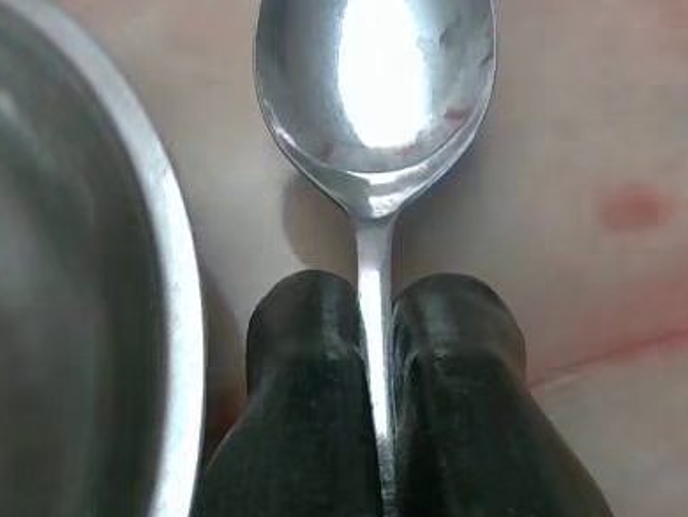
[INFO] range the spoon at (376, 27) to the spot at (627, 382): 2.8 inches
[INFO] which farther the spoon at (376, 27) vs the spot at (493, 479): the spoon at (376, 27)
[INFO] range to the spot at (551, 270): 4.9 inches
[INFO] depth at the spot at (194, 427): 3.2 inches
